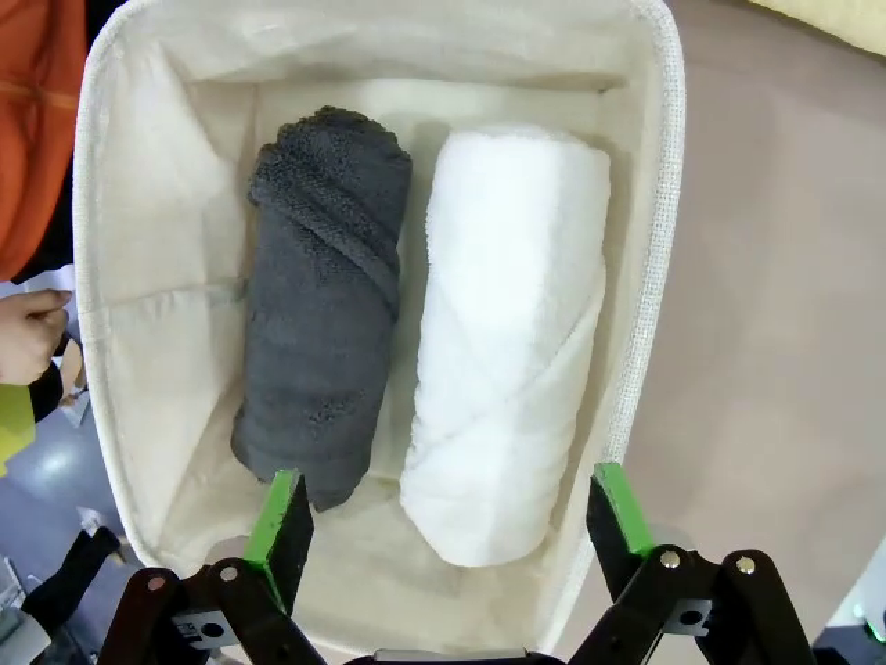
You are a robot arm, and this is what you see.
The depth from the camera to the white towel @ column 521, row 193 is 17.7 centimetres.
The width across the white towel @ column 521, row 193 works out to 7.2 centimetres.
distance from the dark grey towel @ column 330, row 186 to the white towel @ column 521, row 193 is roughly 8.3 centimetres
